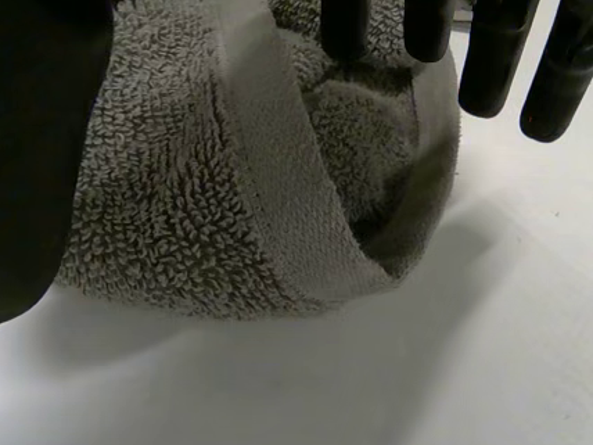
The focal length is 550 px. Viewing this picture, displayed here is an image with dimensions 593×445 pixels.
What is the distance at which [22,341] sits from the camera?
0.122 metres

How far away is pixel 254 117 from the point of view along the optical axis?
0.122 m

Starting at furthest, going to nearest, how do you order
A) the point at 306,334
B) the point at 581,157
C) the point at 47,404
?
the point at 581,157, the point at 306,334, the point at 47,404

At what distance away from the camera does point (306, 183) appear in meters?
0.113

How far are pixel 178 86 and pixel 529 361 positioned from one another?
0.122 meters

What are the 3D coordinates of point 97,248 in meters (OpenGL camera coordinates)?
(-0.042, -0.006, -0.117)

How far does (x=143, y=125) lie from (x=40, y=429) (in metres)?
0.068

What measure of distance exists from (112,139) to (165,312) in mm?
42

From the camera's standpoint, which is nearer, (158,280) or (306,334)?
(158,280)

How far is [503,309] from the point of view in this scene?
0.542 feet

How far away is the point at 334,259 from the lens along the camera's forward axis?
114mm

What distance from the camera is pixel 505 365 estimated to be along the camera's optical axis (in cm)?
14.9

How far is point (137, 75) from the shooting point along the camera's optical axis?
134 mm

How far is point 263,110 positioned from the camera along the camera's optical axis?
0.402 feet

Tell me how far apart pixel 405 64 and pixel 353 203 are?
0.059 meters

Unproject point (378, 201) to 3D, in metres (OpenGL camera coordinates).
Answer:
(0.025, 0.006, -0.165)

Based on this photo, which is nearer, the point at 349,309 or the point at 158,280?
the point at 158,280

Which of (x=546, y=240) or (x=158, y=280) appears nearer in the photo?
(x=158, y=280)

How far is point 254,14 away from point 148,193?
6.6 centimetres

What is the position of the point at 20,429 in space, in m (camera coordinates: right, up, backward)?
(-0.055, -0.041, -0.109)

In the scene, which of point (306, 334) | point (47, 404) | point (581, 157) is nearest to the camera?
point (47, 404)

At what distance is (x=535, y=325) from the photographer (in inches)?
6.46

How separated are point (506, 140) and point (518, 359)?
126 millimetres
